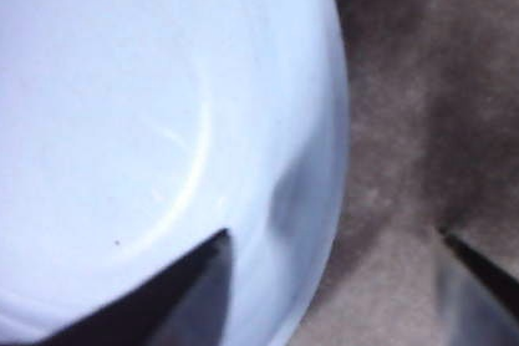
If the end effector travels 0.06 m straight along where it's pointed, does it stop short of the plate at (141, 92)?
Nope
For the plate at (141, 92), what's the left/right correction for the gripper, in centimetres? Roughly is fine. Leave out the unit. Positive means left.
6
